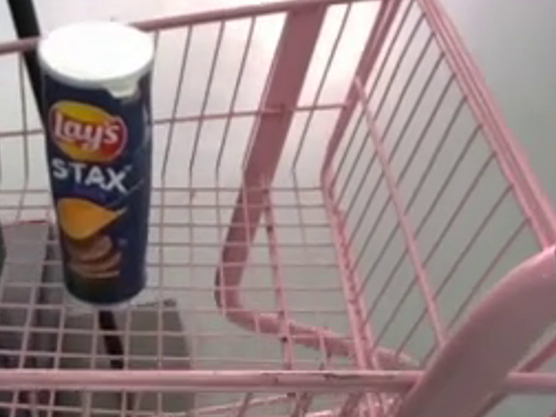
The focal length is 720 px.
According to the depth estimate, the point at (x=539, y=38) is 1.987 m from the camera.
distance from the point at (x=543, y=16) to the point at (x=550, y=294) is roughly 2.002 m
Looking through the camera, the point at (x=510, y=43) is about 1.973 m away.
